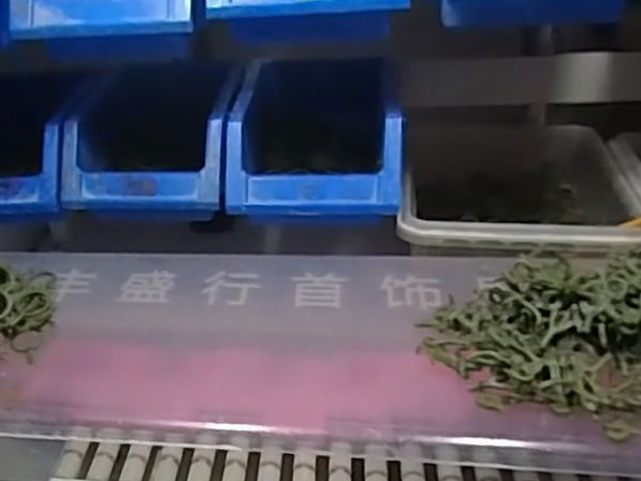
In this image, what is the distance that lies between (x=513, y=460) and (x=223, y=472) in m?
0.199

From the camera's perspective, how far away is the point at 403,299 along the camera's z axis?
45.3cm

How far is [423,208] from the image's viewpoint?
2.112 ft

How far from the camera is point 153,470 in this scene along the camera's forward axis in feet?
1.510

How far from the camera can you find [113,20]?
0.439 m

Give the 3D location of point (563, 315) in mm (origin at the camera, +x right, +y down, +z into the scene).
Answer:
(125, 40, 392)

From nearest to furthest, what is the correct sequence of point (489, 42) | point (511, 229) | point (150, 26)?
point (150, 26) < point (511, 229) < point (489, 42)

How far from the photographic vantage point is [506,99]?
639 mm

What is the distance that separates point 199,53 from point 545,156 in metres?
0.321

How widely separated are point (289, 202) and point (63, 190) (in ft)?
0.554

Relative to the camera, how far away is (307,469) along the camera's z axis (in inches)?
18.24

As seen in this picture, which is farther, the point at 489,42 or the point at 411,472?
the point at 489,42

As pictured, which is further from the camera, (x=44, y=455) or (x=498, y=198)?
(x=498, y=198)

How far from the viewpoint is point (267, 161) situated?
589 millimetres

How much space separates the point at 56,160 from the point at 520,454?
0.370 metres

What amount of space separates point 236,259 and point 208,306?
5.5 cm

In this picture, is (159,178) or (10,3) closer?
(10,3)

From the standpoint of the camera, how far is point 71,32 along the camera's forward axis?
43.4 cm

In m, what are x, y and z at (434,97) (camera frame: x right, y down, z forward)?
(0.095, -0.123, 0.638)

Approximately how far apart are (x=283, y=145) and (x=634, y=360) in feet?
1.071

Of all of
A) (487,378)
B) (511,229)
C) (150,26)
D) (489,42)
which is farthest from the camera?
(489,42)

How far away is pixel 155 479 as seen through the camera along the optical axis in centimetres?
45.5

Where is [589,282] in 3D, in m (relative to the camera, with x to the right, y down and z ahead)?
(0.142, 0.024, 0.403)
